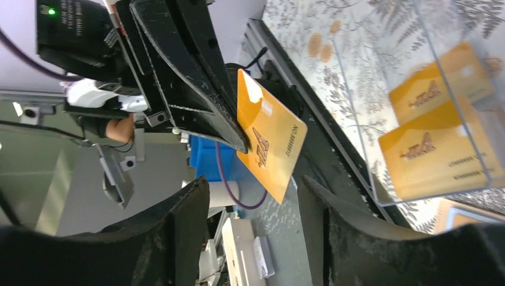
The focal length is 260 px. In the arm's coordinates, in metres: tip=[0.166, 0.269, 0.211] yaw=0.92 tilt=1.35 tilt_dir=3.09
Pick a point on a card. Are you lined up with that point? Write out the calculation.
Card: pixel (271, 140)
Spot straight below the gripper: (279, 176)
Offset right in the image ≈ 0.007 m, ignoring height (the point only appears left of the landing spot because of the viewpoint)
Offset up in the image ≈ 0.020 m
Image right, in the arm's axes = (cos(yaw), sin(yaw)) = (cos(0.92), sin(0.92)) = (0.606, 0.796)
Image up, in the arm's axes = (-sin(yaw), cos(yaw)) = (-0.796, 0.606)
Move = offset right * image right + offset up * image up = 0.007 * (0.606, 0.796) + 0.020 * (-0.796, 0.606) = (-0.012, 0.018) m
Target = tip + move = (0.166, 0.269) + (-0.012, 0.018) = (0.154, 0.287) m
Distance to move = sqrt((-0.012)^2 + 0.018^2) = 0.022 m
Lined up (within 0.02 m)? 0.022 >= 0.02, so no
